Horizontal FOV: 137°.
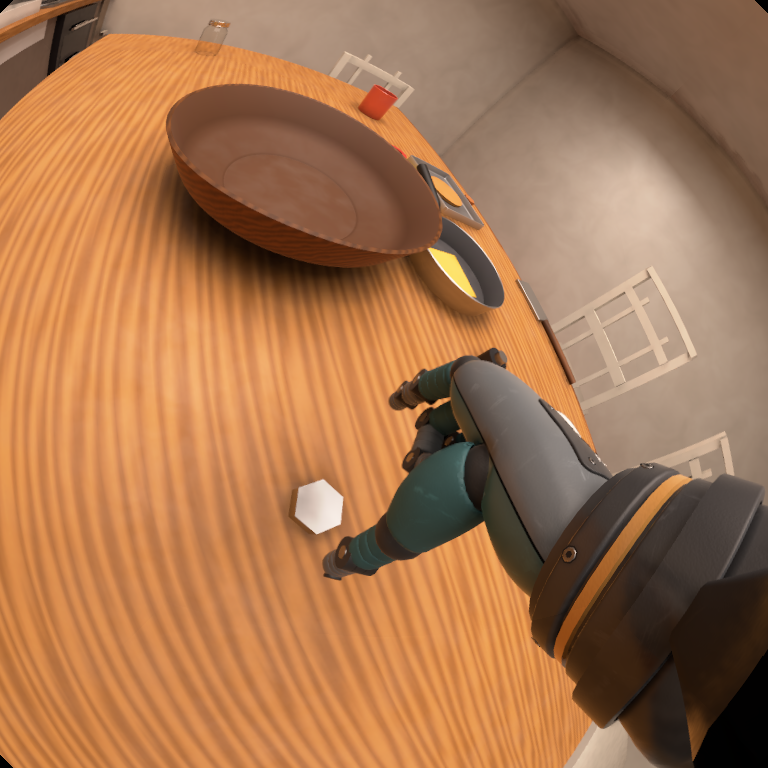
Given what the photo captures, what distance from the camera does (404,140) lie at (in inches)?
30.73

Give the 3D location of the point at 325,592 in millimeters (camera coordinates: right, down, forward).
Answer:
(-47, 166, 216)

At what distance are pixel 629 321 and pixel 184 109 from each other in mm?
3224

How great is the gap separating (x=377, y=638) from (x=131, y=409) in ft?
0.896

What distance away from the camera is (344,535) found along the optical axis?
24.8 cm

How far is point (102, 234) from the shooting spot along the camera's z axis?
203 mm

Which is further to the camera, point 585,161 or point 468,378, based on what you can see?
point 585,161

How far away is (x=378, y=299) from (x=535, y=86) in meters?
4.338

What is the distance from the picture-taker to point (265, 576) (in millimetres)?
197

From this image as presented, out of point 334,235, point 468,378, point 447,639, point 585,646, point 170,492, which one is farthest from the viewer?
point 334,235

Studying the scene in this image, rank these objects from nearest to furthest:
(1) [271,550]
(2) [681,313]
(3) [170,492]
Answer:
(3) [170,492] < (1) [271,550] < (2) [681,313]

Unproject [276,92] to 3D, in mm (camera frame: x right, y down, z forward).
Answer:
(-166, -449, 331)

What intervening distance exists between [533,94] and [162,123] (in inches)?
167.03

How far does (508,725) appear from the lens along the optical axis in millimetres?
229

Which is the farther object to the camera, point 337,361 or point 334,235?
point 334,235

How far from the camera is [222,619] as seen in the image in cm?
16.4

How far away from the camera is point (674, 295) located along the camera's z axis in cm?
191.3

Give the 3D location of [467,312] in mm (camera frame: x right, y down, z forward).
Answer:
(131, -112, 486)

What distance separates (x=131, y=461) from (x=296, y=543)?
13.9 cm

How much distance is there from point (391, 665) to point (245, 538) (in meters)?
0.177

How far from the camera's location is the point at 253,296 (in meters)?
0.287

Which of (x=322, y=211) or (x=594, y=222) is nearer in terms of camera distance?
(x=322, y=211)

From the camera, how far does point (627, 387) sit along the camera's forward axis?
41.69 inches
